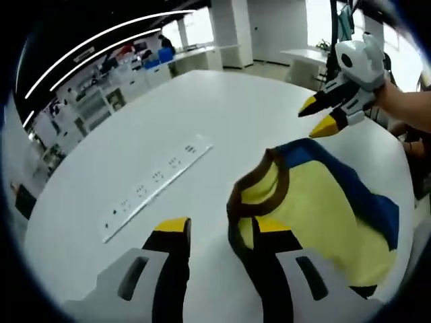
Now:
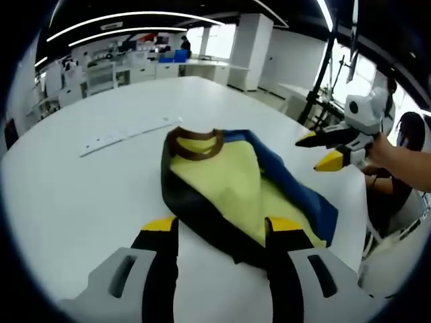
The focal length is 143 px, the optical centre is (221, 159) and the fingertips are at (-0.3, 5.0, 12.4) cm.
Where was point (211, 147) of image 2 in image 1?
[275, 180]
